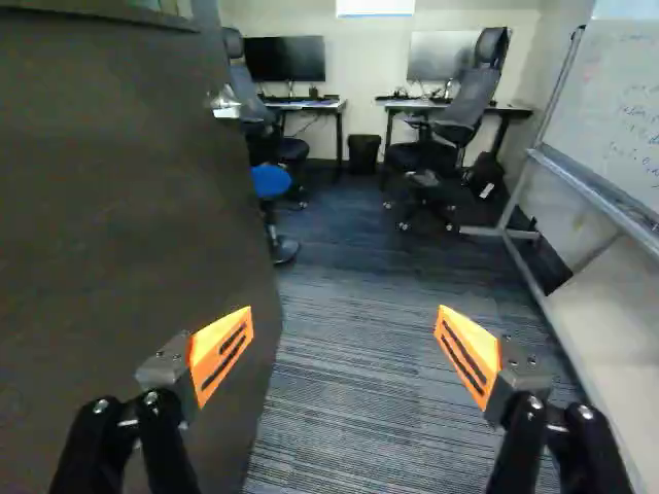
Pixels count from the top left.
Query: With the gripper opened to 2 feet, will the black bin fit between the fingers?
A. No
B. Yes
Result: B.
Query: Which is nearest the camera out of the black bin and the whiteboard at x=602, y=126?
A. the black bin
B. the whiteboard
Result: B.
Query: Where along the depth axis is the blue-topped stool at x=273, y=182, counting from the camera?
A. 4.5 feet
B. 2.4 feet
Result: A.
